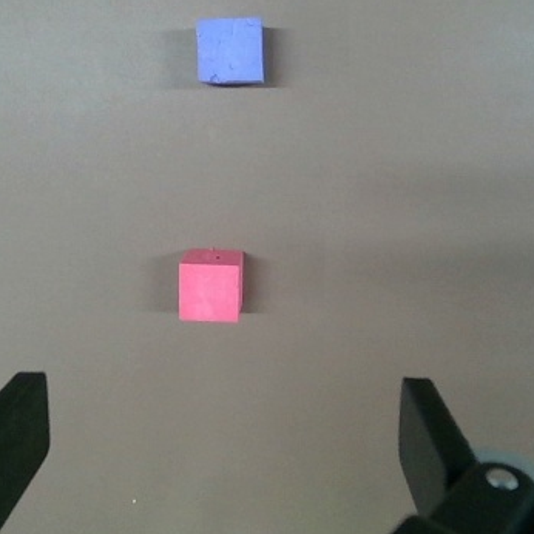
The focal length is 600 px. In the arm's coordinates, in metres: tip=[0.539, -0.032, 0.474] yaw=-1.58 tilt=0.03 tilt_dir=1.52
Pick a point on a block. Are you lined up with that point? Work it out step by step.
Block: at (212, 272)
Spot straight below the gripper: (267, 204)
Offset right in the image ≈ -0.054 m
Offset up in the image ≈ -0.060 m
Image right, in the arm's axes = (cos(yaw), sin(yaw)) = (cos(-1.58), sin(-1.58)) = (-0.009, -1.000)
Image up, in the arm's axes = (-sin(yaw), cos(yaw)) = (1.000, -0.009)
Move = offset right × image right + offset up × image up = -0.054 × (-0.009, -1.000) + (-0.060) × (1.000, -0.009) = (-0.060, 0.055) m
New position = tip + move = (0.539, -0.032) + (-0.060, 0.055) = (0.479, 0.023) m
Distance to move = √((-0.060)² + 0.055²) = 0.081 m
Lined up (within 0.02 m)? 0.081 ≥ 0.02, so no
